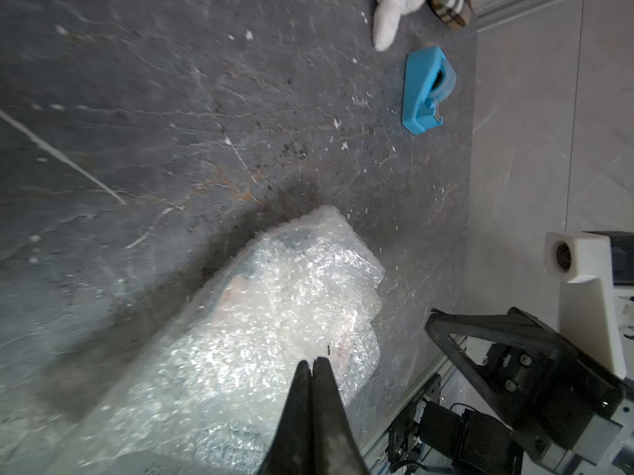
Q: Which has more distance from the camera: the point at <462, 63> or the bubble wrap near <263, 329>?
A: The point at <462, 63>.
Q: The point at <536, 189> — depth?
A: Around 64.1 cm.
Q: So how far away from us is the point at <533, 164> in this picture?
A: Around 64.1 cm.
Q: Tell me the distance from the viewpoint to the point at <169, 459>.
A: Around 15.7 cm.
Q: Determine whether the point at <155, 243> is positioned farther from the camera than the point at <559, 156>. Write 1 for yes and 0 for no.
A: 0
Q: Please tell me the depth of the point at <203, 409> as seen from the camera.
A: Around 16.1 cm.
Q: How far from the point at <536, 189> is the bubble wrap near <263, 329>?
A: Around 74.5 cm.
